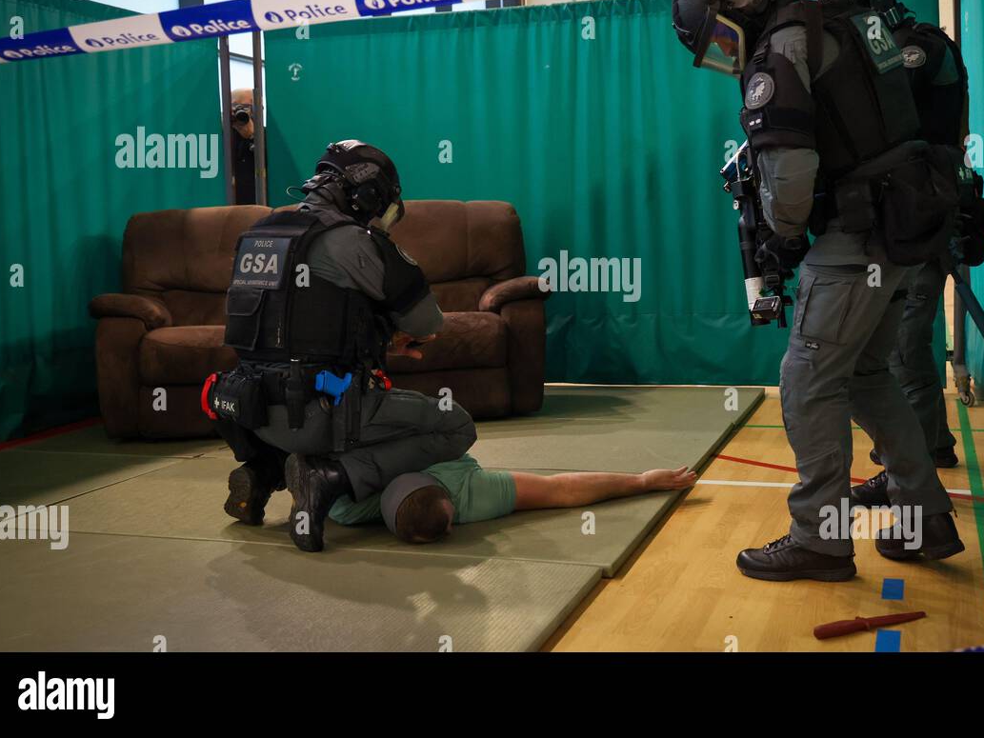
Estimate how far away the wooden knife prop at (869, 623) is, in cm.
240.6
